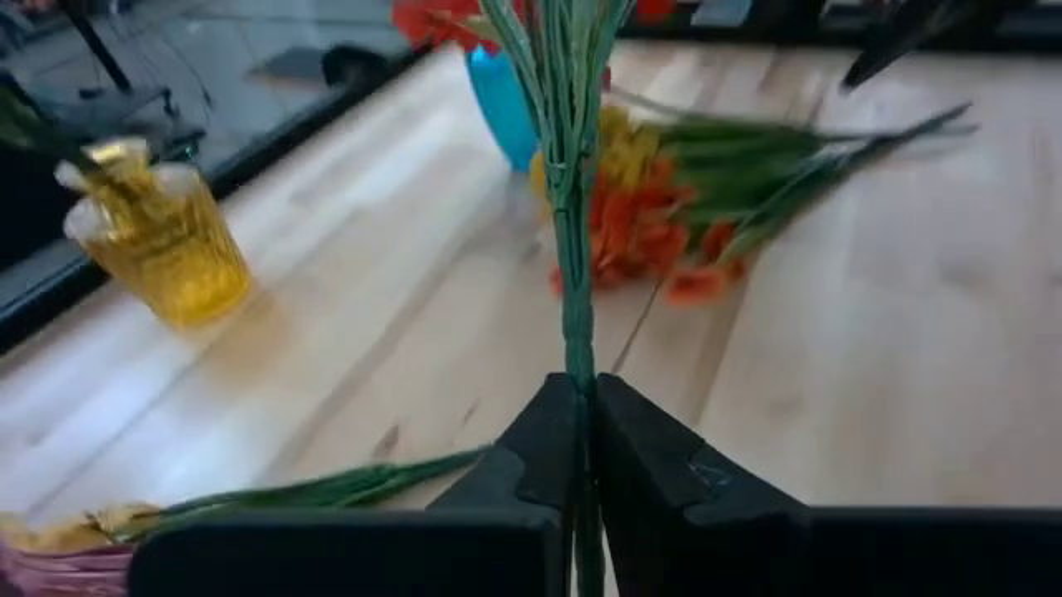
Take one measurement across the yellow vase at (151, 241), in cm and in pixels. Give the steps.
Physical span ≈ 7.1 cm
Edge pixels: (118, 279), (204, 182)
Span in the image = √((204 − 118)² + (279 − 182)²) = 130 px
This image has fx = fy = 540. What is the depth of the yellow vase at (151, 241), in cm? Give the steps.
Depth = focal length × physical span ÷ span in the image = 540 × 7.1 ÷ 130 = 29.5 cm
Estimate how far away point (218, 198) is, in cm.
42.9
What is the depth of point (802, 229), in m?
0.314
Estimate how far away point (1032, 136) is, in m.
0.346
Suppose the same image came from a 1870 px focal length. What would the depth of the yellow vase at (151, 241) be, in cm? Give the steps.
Depth = focal length × physical span ÷ span in the image = 1870 × 7.1 ÷ 130 = 102.1 cm
